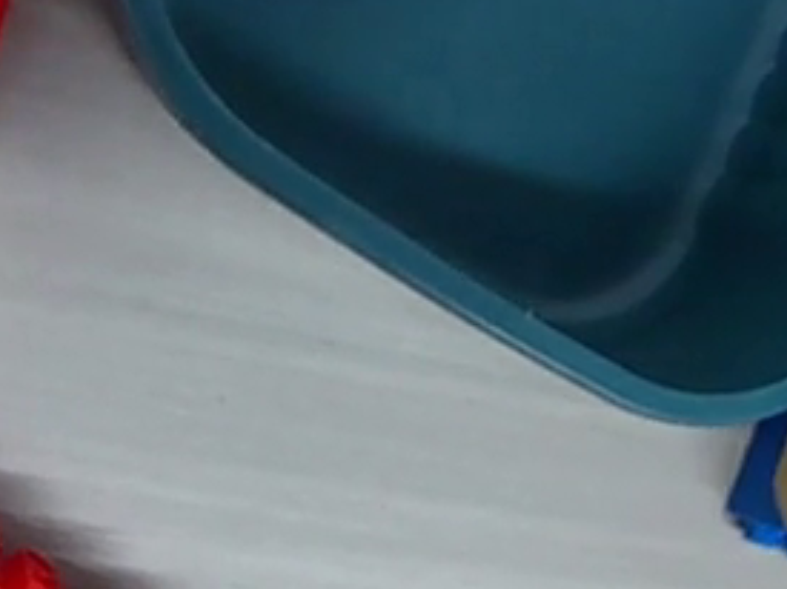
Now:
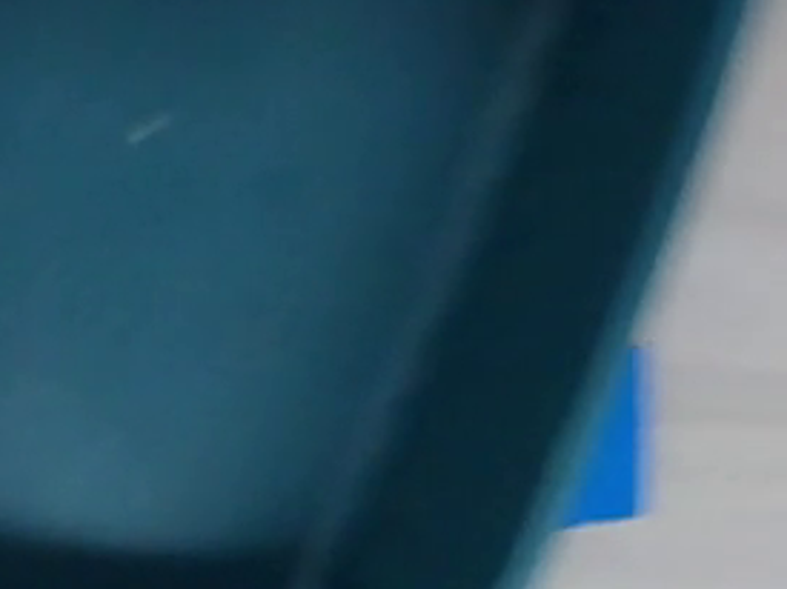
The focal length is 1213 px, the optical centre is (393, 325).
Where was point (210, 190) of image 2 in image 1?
out of view
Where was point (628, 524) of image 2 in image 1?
out of view
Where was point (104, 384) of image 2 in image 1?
[525, 28]
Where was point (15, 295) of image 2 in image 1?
out of view
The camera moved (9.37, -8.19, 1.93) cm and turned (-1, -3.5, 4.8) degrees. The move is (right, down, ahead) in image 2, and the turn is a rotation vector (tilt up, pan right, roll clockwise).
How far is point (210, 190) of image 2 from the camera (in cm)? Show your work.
Same point in image 1: out of view, so can't triangulate
Estimated depth ≈ 23.4 cm
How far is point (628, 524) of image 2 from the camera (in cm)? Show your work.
Same point in image 1: out of view, so can't triangulate
Estimated depth ≈ 26.7 cm
